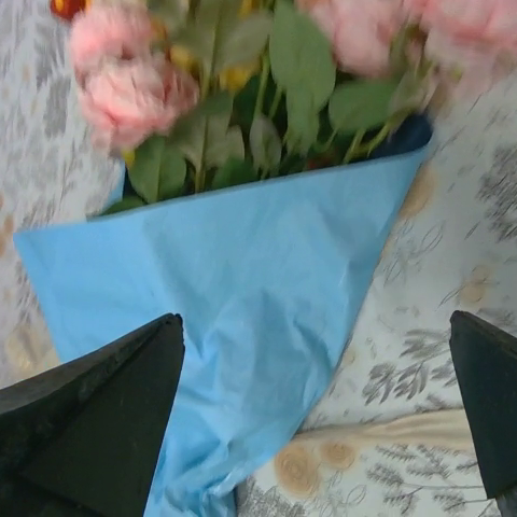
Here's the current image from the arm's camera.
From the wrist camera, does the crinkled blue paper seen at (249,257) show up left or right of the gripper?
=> Left
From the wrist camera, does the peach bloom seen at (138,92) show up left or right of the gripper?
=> Left
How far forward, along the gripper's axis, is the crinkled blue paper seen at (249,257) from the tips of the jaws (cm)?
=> Roughly 8.7 cm
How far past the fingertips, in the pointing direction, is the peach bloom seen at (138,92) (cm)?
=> Roughly 15.2 cm
